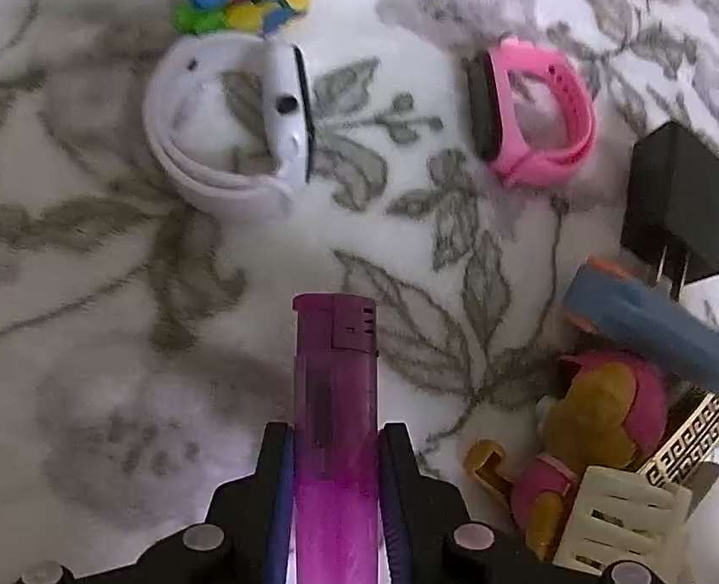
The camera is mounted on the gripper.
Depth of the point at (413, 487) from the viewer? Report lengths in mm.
96 mm.
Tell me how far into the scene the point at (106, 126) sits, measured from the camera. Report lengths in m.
0.148 m.
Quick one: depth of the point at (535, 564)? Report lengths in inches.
2.8 in.
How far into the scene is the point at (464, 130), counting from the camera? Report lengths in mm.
180 mm.
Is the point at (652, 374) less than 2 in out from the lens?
No.
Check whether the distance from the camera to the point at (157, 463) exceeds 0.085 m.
Yes.
